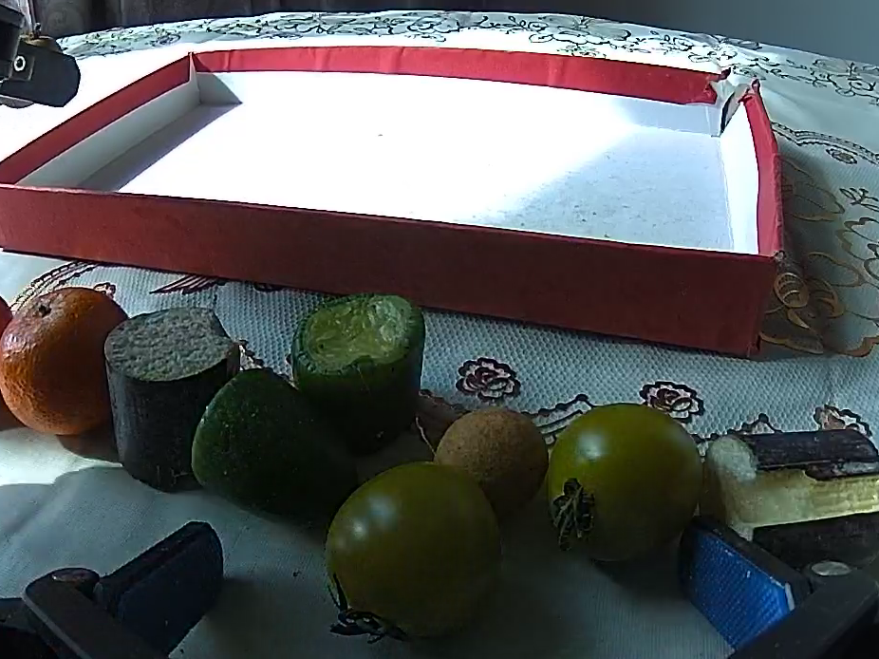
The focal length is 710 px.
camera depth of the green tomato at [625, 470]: 14 centimetres
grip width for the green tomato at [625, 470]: 3 centimetres
